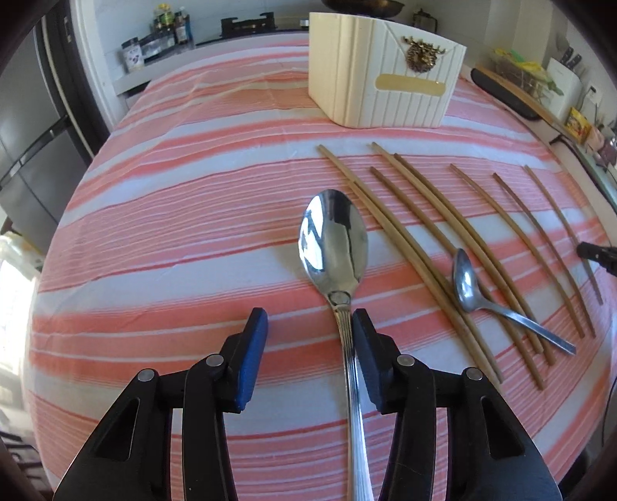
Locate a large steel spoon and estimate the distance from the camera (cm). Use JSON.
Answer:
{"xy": [334, 247], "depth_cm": 12.9}

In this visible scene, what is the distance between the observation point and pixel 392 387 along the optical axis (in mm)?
65

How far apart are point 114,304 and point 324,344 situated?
143mm

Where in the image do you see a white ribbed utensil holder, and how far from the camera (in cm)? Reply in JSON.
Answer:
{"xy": [386, 93], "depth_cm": 18.7}

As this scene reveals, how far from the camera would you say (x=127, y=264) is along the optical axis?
0.138 meters

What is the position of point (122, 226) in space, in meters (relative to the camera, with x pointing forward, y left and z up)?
(0.156, 0.155, 0.025)

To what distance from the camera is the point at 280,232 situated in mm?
151

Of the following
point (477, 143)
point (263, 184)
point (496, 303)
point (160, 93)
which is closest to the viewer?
point (496, 303)

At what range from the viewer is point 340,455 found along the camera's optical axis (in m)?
0.085

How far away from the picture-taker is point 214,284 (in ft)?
0.436

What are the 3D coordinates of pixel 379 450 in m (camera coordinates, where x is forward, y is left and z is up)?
(0.085, -0.036, -0.098)

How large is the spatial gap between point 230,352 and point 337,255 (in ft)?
0.247

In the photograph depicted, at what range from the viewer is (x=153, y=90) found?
1.195 ft

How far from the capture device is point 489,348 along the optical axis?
108 millimetres

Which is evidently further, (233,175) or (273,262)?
(233,175)

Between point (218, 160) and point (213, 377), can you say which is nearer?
point (213, 377)

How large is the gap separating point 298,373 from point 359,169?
0.517ft

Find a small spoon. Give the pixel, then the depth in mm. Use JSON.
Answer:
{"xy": [469, 287], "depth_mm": 110}

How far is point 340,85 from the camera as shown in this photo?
18.7 cm

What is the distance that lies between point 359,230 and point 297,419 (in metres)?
0.107

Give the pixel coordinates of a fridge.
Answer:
[27,135]
